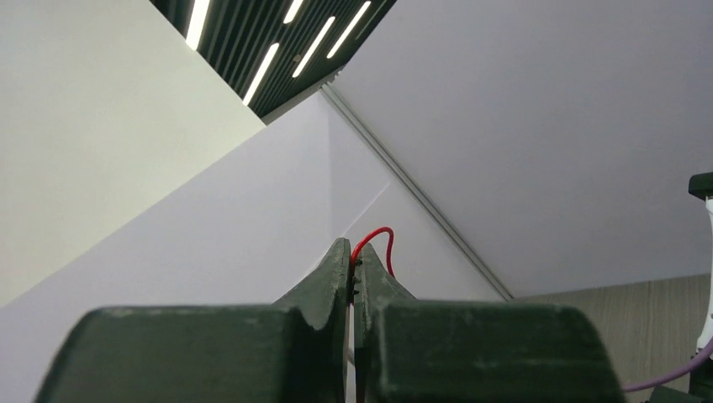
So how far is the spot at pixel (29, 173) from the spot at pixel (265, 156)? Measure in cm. 51.3 cm
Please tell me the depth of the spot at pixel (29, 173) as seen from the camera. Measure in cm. 79.9 cm
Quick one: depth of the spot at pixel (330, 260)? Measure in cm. 11.8 cm
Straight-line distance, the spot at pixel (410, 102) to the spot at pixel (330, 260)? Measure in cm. 93.9 cm
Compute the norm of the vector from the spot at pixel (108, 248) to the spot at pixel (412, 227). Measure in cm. 78.1 cm
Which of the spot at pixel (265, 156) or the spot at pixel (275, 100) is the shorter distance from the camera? the spot at pixel (265, 156)
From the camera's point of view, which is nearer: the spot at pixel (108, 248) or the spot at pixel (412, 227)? the spot at pixel (108, 248)
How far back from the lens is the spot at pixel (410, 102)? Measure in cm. 99.6 cm
